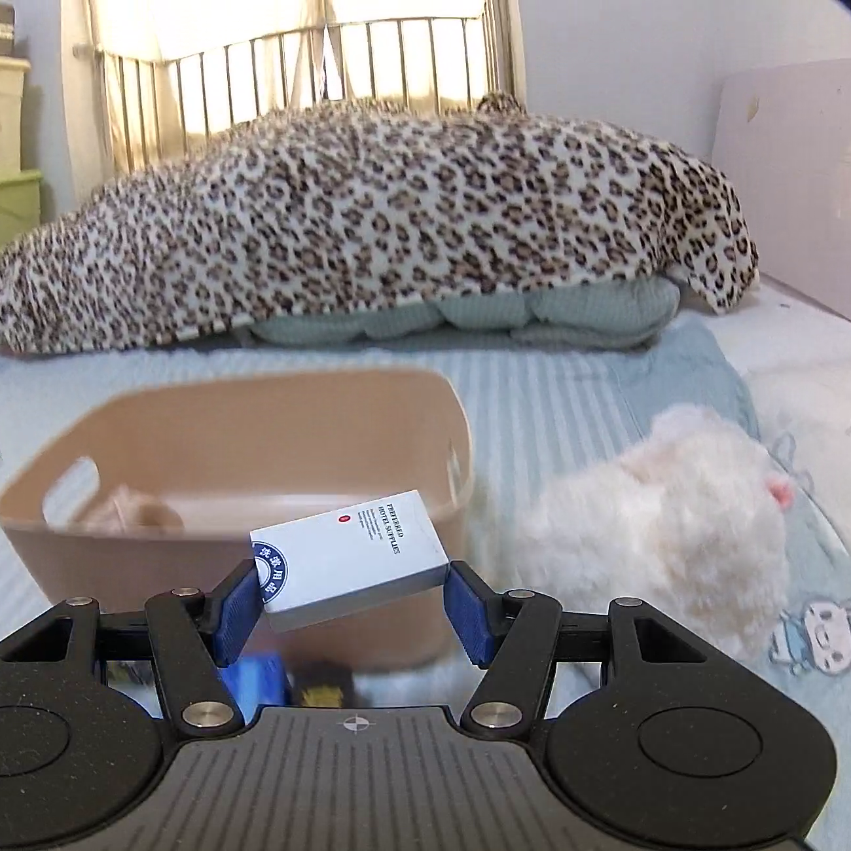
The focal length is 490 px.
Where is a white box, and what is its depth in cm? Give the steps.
Position in the image: (342, 562)
Endpoints: (337, 510), (362, 609)
Size in pixels = sqrt((362 - 337)^2 + (609 - 510)^2) = 102 px
True size: about 3.0 cm
Distance from the camera = focal length * true size / size in pixels = 490 * 3.0 / 102 = 14.4 cm
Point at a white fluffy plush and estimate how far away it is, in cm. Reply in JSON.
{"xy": [676, 524], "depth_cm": 19.4}
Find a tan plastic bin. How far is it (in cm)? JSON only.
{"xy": [239, 456], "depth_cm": 42.2}
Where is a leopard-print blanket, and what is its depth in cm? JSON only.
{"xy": [330, 208], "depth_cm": 62.3}
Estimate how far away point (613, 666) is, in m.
0.066
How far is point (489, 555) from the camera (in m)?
0.342
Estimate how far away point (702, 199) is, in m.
0.500
